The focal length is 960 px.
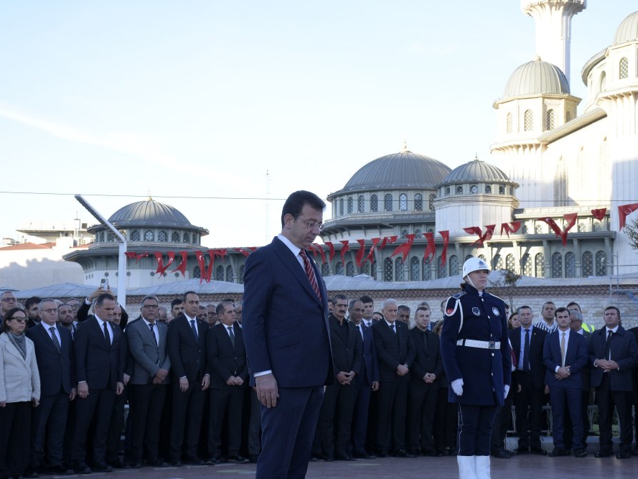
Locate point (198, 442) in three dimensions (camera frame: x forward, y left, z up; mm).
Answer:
(12908, 1628, -2742)

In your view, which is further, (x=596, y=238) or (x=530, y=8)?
(x=530, y=8)

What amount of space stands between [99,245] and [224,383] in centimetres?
6180

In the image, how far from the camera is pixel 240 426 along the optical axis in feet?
42.6

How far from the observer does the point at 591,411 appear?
14.8m

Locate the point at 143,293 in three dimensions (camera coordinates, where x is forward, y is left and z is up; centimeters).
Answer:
(4917, 901, -277)

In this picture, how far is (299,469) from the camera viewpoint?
20.4ft

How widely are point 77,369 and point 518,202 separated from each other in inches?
2122

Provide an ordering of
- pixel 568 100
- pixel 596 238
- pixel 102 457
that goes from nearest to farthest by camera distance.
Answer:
pixel 102 457 < pixel 596 238 < pixel 568 100

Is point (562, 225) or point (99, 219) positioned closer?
point (99, 219)

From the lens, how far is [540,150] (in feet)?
225

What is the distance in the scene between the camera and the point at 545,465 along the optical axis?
1218 centimetres

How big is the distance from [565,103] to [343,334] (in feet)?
195

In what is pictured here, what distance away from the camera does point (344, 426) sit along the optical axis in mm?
13214

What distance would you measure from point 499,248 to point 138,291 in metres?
21.5

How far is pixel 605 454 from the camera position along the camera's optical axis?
1339cm

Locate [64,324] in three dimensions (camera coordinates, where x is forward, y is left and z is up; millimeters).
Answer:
(12815, 3409, -1146)

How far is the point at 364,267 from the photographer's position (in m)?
61.1

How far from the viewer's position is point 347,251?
62362mm

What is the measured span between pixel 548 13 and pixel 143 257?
114 ft

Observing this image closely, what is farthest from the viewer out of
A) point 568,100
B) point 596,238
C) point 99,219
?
point 568,100

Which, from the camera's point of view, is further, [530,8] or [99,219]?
[530,8]

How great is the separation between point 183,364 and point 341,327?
2191 millimetres
